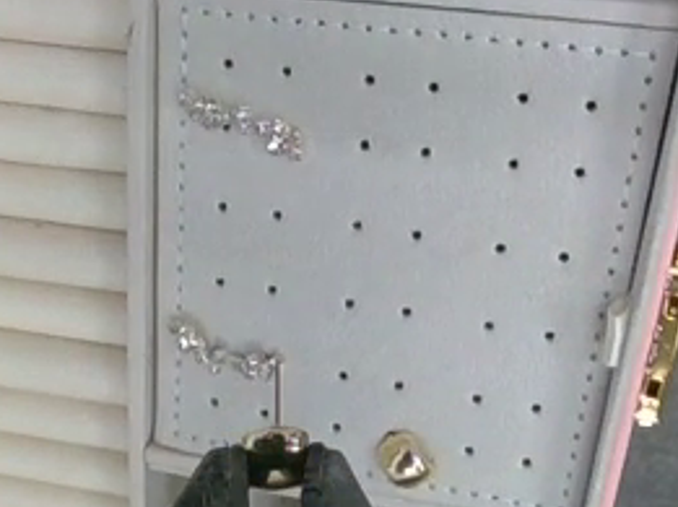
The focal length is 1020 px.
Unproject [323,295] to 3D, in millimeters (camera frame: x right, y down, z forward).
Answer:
(-3, 9, 209)

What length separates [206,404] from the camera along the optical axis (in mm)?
223

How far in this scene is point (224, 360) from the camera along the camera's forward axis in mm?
218

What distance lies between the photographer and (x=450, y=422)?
210 millimetres

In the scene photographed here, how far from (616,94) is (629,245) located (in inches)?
1.09

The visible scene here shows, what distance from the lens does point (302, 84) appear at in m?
0.197

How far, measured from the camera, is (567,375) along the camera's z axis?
20.2cm

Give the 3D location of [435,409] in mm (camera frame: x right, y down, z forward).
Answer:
(20, 33, 211)

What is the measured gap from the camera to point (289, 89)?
19.8 centimetres

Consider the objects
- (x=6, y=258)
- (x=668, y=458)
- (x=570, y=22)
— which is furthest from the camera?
(x=668, y=458)

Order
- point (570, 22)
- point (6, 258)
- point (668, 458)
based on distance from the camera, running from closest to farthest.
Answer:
point (570, 22) → point (6, 258) → point (668, 458)

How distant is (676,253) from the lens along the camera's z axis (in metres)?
0.195

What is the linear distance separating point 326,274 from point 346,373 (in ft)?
0.076

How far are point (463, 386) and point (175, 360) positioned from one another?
6.3 cm

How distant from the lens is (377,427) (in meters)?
0.215

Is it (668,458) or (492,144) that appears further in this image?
(668,458)

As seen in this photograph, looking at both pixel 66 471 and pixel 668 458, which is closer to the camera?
pixel 66 471

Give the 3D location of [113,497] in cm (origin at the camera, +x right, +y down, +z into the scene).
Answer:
(-5.7, 6.1, 24.7)

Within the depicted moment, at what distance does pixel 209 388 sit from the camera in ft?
0.728

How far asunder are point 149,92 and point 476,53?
65mm

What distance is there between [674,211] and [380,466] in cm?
7.9

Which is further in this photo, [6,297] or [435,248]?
[6,297]

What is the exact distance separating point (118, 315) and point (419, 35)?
9.3 cm
